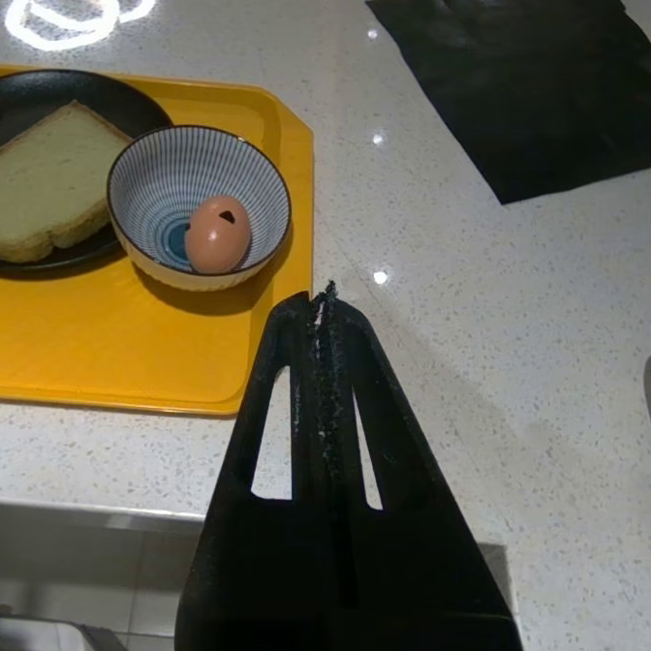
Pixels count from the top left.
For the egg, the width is 3.8 centimetres.
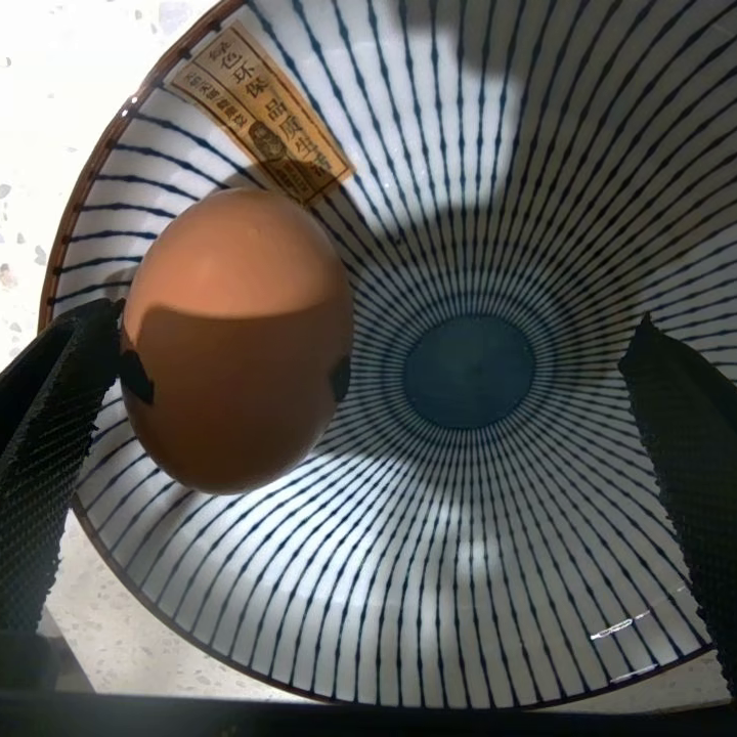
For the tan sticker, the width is 1.5 centimetres.
